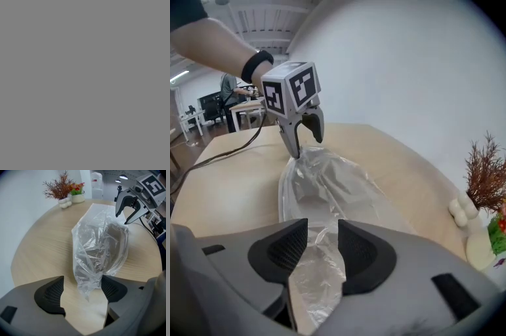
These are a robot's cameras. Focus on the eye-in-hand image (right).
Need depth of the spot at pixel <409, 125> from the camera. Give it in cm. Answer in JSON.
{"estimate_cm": 55.5}

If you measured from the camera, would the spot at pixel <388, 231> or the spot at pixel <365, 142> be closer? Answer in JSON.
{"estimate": "spot at pixel <388, 231>"}

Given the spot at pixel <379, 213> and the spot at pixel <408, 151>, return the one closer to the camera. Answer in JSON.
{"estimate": "spot at pixel <379, 213>"}

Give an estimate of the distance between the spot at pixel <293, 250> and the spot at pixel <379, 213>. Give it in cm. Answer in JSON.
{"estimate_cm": 16.5}

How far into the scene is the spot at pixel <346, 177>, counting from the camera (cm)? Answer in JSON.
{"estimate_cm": 23.7}

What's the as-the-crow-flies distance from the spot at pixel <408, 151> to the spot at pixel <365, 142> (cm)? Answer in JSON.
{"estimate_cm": 29.5}

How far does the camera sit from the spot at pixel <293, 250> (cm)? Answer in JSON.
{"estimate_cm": 7.3}

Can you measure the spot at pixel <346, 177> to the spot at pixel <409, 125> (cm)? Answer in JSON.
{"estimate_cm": 62.7}

